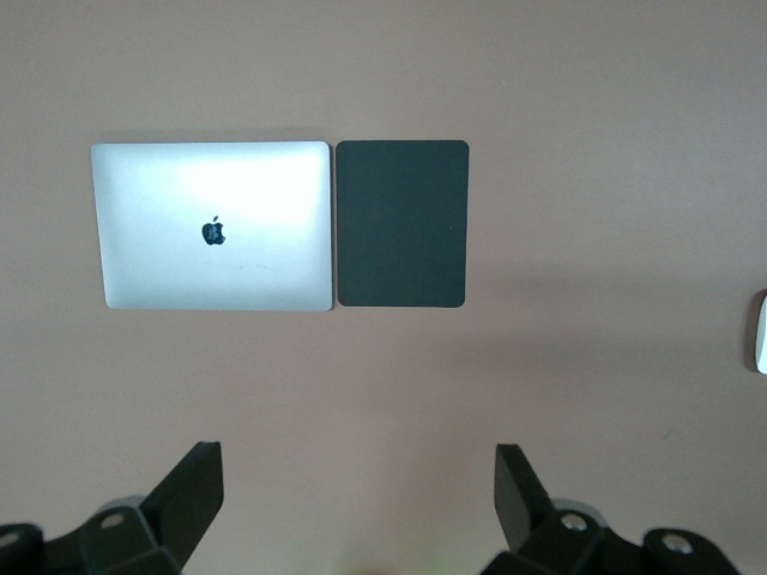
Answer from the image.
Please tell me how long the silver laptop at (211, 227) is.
Estimated 305 millimeters.

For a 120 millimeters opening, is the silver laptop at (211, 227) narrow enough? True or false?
False

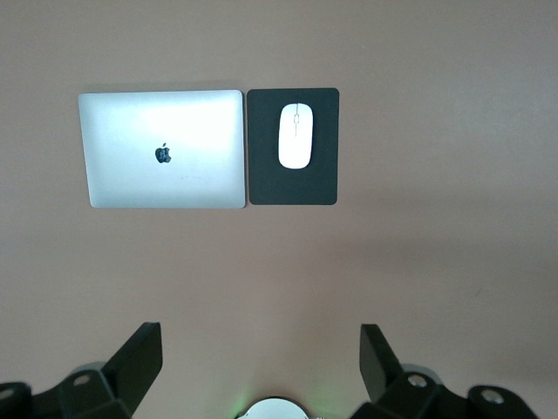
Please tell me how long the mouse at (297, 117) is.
Estimated 115 millimeters.

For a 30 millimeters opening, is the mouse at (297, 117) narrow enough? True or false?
False

